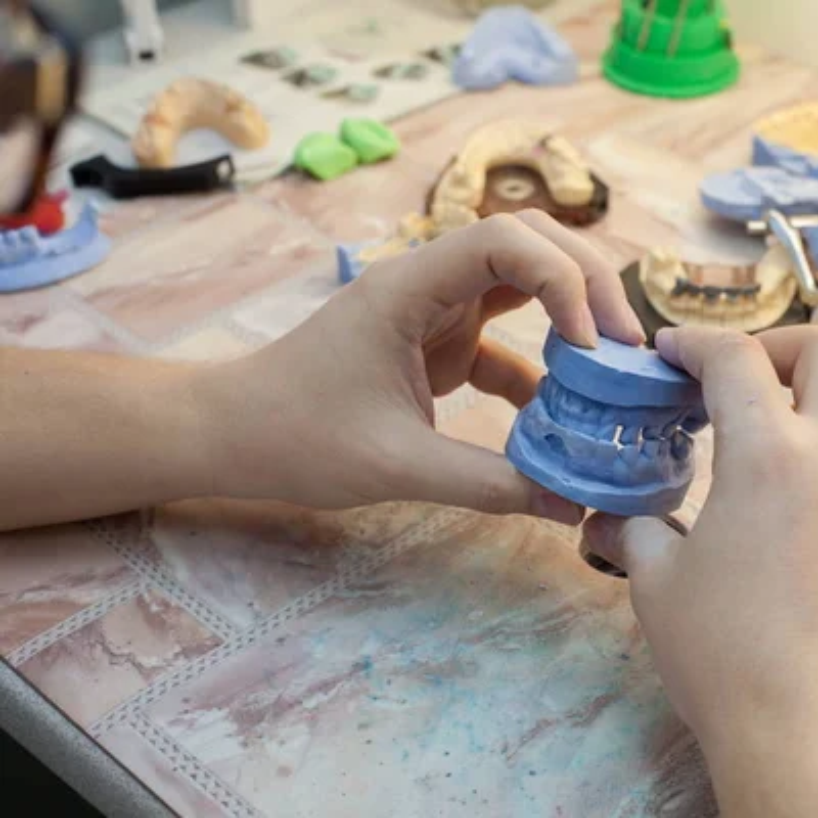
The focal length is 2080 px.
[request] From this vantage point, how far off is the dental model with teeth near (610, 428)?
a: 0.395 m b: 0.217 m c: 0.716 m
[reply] c
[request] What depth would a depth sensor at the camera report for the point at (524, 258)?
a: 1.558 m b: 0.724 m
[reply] b
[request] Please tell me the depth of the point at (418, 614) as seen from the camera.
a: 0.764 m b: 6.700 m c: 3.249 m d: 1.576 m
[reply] a
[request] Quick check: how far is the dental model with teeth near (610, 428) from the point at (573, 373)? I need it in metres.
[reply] 0.023 m
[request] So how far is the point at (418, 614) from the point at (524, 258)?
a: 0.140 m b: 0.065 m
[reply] a
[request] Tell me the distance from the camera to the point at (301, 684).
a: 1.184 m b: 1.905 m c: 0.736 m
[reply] c
